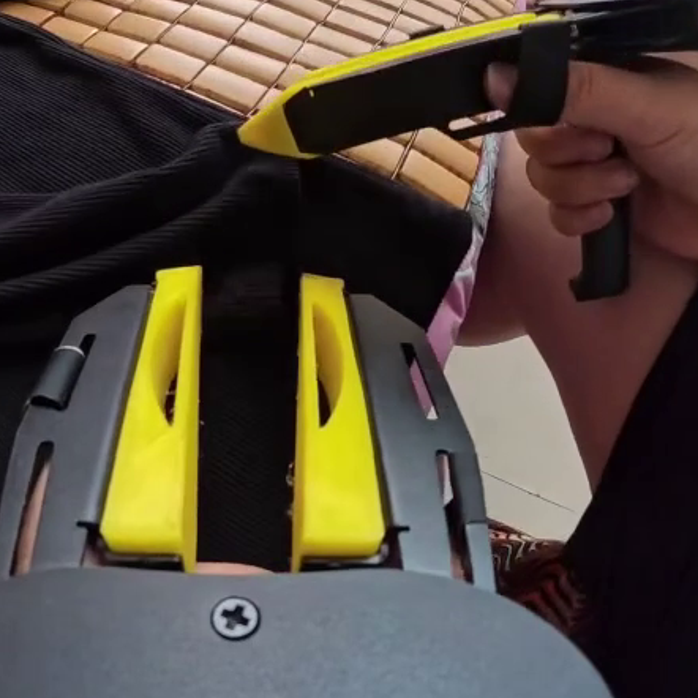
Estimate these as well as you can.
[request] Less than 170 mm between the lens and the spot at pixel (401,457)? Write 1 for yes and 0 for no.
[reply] 1
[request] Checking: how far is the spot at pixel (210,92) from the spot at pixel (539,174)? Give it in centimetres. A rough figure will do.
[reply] Just about 18 cm.
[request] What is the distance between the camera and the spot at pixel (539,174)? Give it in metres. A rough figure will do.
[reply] 0.17 m or so.
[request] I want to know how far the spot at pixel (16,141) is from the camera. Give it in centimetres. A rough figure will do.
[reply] About 17 cm.
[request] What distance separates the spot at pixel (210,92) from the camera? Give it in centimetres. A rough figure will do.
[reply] About 21 cm from the camera.
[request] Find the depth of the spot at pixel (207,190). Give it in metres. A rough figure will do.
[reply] I'd estimate 0.18 m.
